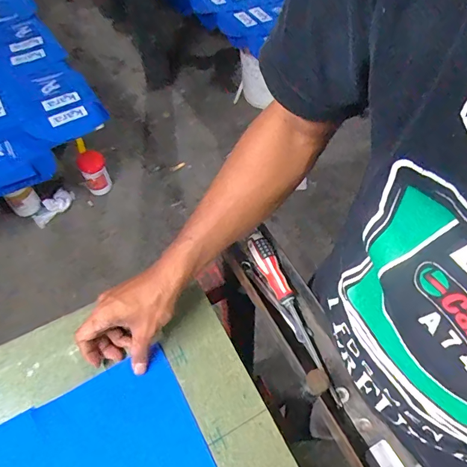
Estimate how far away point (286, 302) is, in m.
0.49
